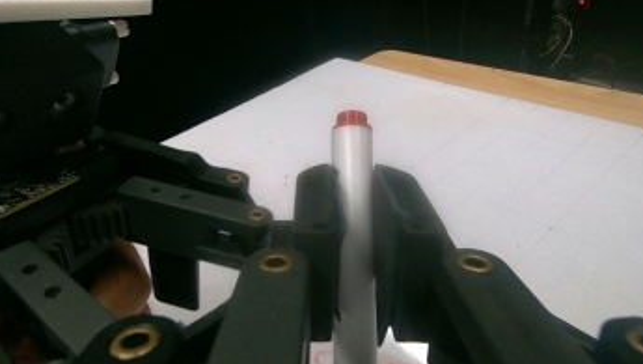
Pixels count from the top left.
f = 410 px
Range to the white marker at 353,183?
94 mm

Range to the spot at 606,198?
279 mm

Range to the spot at 444,12?
1403 mm

Range to the spot at 297,170?
380 mm

